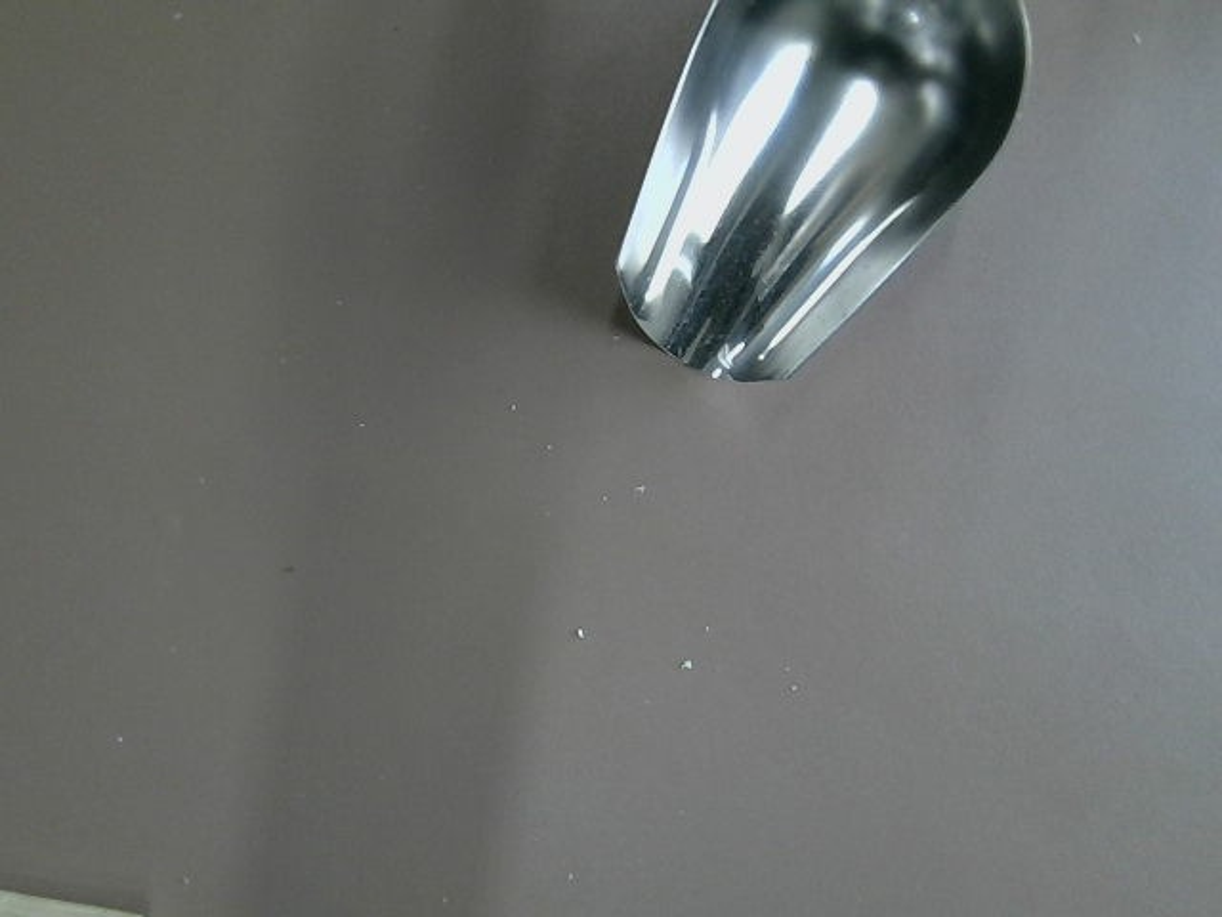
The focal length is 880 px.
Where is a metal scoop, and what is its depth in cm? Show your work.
Location: (829, 125)
Endpoints: (669, 115), (940, 215)
Size in pixels = √((940 - 669)² + (215 - 115)²) = 289 px
True size ≈ 9.2 cm
Distance from the camera = focal length × true size / size in pixels = 880 × 9.2 / 289 = 28.0 cm
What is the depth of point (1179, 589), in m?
0.306
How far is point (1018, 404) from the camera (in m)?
0.306
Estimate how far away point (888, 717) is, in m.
0.311
